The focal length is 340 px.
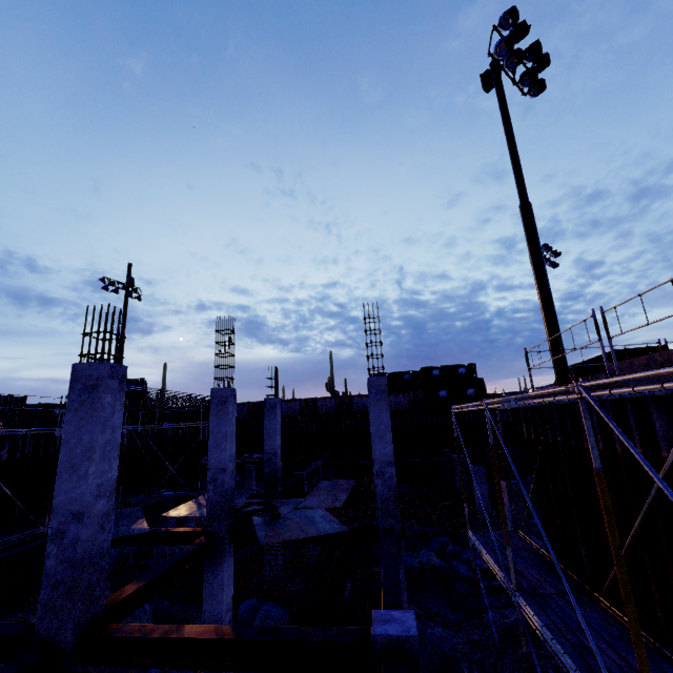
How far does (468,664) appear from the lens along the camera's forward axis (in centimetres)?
809

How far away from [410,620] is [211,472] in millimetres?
7294

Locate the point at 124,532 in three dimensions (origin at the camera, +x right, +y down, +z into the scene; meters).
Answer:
(-6.36, 5.88, 10.09)

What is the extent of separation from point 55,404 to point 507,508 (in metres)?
36.5

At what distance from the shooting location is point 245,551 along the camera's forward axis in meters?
17.6

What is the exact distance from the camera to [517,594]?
688cm

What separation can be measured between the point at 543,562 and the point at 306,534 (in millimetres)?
6010

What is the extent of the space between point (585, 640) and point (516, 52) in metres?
15.0

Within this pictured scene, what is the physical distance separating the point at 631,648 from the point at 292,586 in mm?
14231

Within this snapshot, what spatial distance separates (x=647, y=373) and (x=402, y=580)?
8.47m

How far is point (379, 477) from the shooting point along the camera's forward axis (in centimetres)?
951

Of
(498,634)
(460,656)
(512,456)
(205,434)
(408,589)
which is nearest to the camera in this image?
(460,656)

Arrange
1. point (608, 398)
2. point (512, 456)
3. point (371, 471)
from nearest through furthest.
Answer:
point (608, 398) < point (512, 456) < point (371, 471)

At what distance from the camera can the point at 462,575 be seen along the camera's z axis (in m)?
13.9

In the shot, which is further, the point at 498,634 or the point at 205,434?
the point at 205,434

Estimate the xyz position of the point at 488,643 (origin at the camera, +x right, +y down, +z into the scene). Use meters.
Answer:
(3.93, 7.93, 8.70)

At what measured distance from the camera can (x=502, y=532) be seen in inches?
421

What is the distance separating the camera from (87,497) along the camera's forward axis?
540 centimetres

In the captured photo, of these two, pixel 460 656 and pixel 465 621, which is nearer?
pixel 460 656

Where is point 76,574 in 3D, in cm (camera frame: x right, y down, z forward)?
(-396, 363, 512)

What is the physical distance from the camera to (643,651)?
11.3 ft

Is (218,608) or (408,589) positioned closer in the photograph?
(218,608)

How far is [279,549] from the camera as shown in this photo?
1412cm
